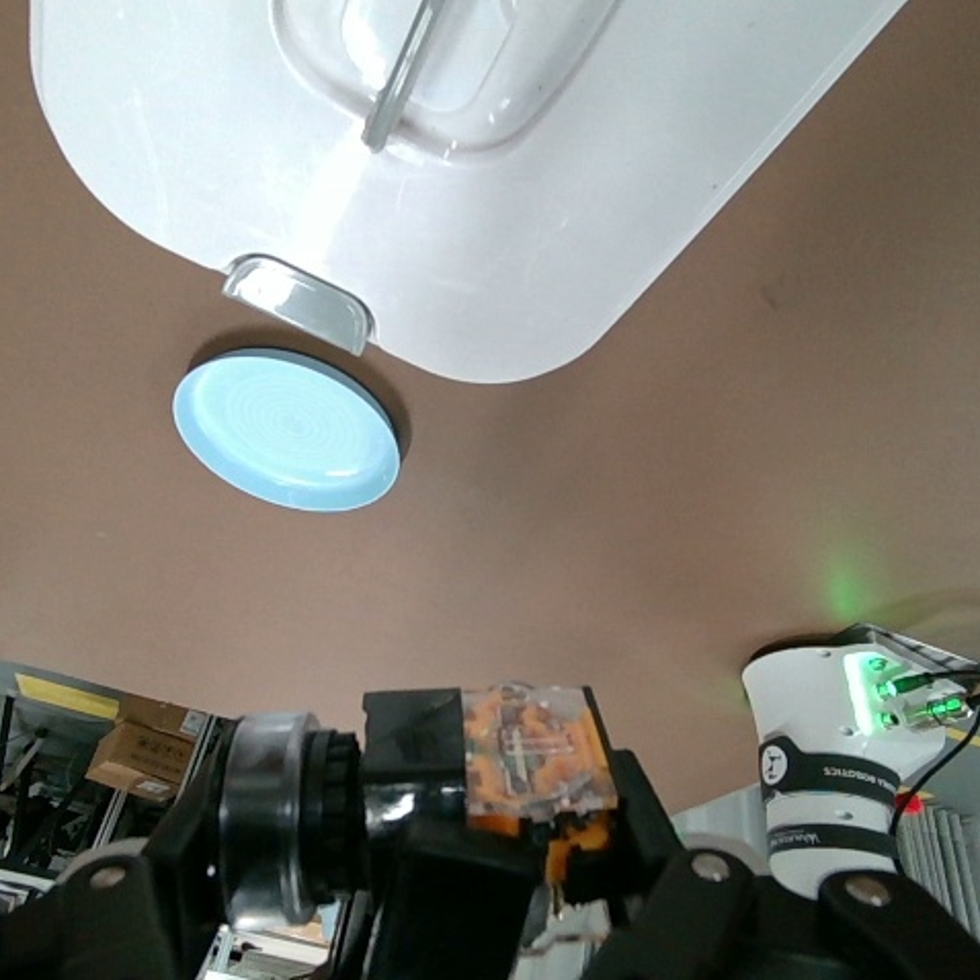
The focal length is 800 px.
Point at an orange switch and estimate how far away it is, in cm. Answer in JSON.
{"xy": [527, 759], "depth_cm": 13.3}
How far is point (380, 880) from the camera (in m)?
0.125
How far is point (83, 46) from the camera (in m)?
0.272
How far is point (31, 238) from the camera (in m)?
0.546
